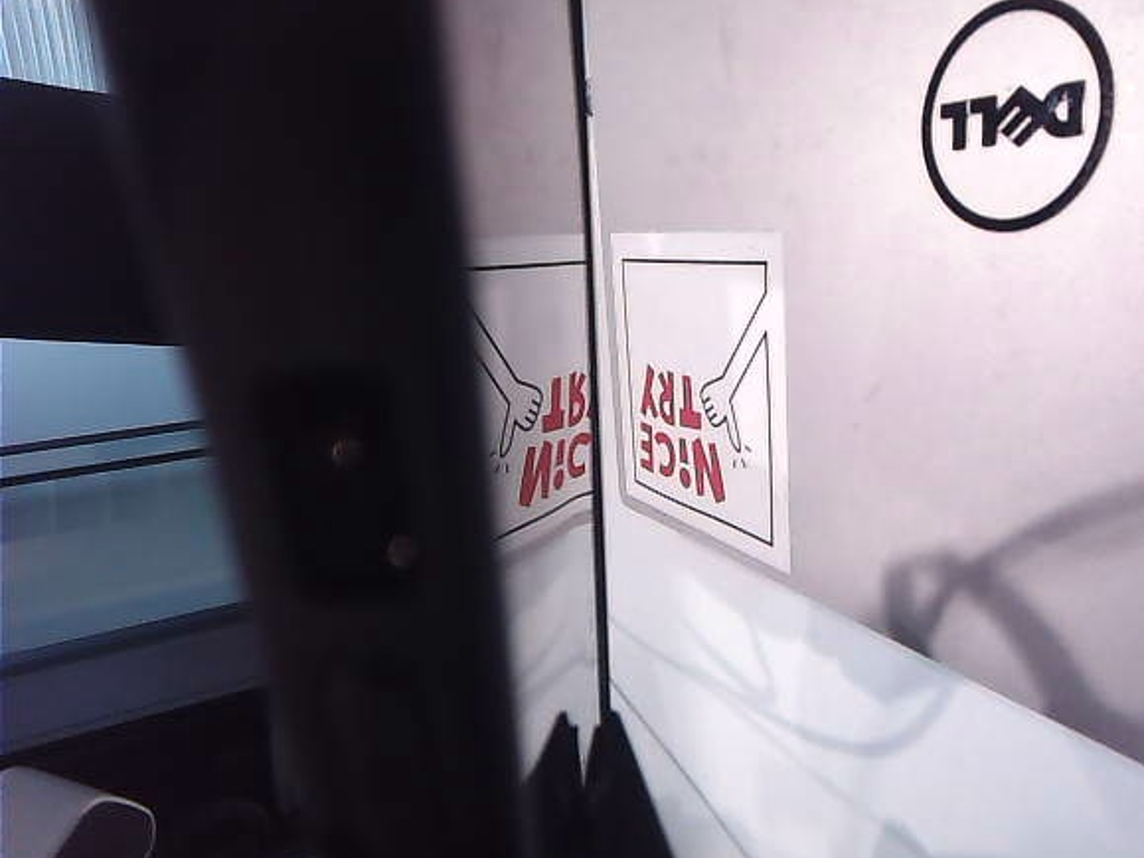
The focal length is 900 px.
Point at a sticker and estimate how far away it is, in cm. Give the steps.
Position in the image: (700, 317)
Edges: (696, 234), (703, 532)
Apparent size = √((703 - 696)² + (532 - 234)²) = 298 px
Real size ≈ 9.0 cm
Depth = focal length · real size / apparent size = 900 · 9.0 / 298 = 27.2 cm
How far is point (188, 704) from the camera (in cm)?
277.7
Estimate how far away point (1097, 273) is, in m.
0.151
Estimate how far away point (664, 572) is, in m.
0.341
